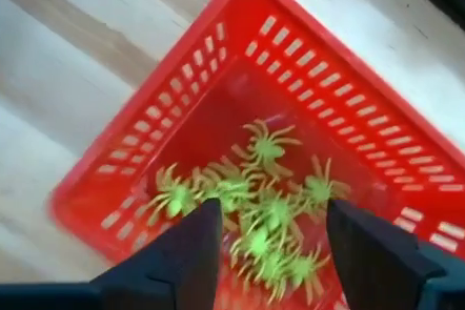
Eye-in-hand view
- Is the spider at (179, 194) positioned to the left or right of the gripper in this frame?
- Left.
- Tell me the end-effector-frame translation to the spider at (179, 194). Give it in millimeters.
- 45 millimeters to the left, 23 millimeters down, 56 millimeters forward.
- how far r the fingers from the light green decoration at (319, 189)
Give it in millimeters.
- Around 80 millimeters.
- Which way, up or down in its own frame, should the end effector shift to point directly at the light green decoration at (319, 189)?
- Down.
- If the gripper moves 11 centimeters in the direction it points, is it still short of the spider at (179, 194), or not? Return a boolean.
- False
